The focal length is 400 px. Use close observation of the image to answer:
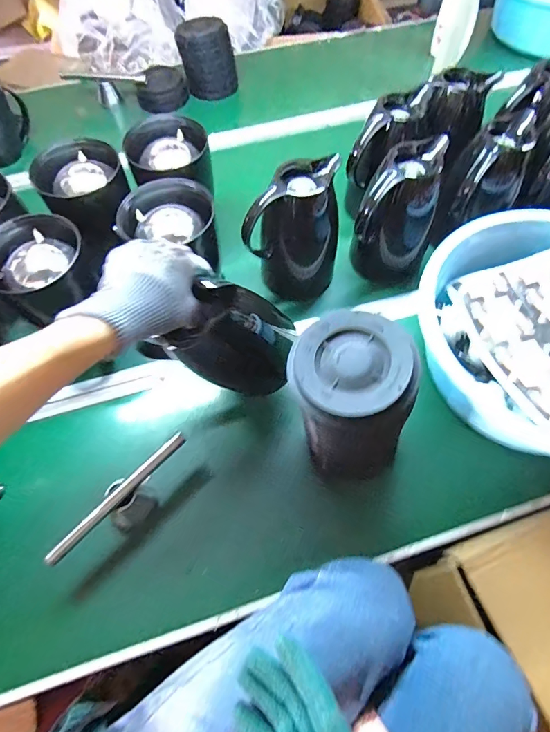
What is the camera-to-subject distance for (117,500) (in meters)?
0.487

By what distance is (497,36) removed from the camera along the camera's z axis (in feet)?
3.538

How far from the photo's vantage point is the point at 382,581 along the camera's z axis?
0.412 metres

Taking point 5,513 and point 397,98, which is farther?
point 397,98

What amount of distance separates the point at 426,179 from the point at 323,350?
1.188 ft

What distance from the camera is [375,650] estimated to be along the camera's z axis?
0.371 m

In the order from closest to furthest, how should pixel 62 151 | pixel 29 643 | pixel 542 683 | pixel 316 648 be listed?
pixel 316 648 < pixel 542 683 < pixel 29 643 < pixel 62 151

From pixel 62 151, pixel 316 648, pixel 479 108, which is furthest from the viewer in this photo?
pixel 479 108

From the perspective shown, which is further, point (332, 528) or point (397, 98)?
point (397, 98)

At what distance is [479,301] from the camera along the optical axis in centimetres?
60.0

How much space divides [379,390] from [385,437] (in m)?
0.210

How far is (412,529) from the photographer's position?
1.721 feet

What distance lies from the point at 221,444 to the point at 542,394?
42.8cm

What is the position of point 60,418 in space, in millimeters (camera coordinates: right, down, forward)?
(-317, 78, 593)

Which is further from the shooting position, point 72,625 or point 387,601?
point 72,625

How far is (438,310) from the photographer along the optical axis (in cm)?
60.0

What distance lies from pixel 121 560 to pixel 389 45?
4.407 ft

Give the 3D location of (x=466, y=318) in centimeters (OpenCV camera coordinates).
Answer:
(28.3, -6.9, 59.0)

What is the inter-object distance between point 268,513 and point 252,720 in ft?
0.737

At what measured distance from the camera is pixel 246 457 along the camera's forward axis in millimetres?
576

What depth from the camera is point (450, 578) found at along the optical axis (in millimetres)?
479

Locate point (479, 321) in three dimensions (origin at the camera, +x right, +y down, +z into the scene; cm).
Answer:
(29.9, -6.5, 58.5)

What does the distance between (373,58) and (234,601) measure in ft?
4.217
